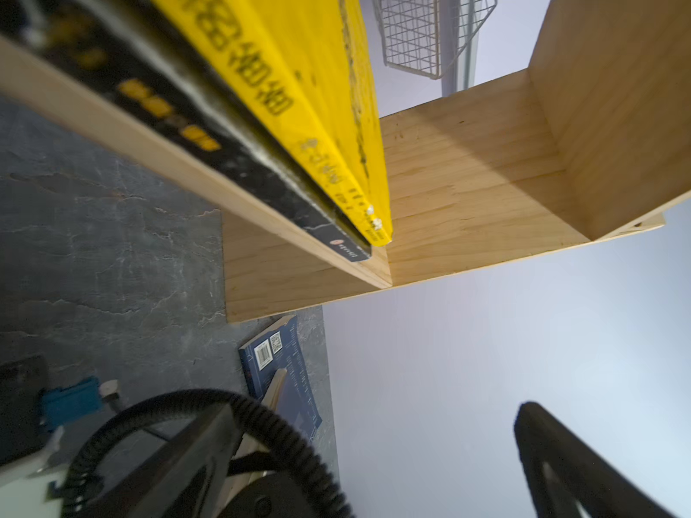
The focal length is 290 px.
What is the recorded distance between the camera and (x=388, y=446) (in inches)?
25.84

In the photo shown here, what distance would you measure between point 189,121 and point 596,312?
789 millimetres

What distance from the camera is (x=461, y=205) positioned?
1.022 ft

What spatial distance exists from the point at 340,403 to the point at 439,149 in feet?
1.924

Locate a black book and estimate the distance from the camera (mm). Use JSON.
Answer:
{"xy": [201, 130], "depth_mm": 56}

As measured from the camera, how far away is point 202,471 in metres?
0.086

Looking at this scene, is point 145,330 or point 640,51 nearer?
point 640,51

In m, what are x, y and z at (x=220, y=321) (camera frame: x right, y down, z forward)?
(-0.151, 0.071, 0.373)

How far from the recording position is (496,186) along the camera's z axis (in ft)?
0.992

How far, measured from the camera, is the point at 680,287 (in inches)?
21.54

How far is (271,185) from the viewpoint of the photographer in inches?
3.08

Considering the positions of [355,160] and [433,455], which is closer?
[355,160]

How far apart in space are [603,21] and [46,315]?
43.9 centimetres

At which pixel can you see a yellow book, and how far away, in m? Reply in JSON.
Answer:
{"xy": [309, 89], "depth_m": 0.065}

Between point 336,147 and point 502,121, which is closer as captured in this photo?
point 336,147

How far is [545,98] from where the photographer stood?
0.291 m

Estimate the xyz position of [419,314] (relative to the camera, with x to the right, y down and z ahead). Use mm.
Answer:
(179, 122, 686)

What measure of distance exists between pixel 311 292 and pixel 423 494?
0.557 metres

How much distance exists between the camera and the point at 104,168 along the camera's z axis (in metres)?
0.277
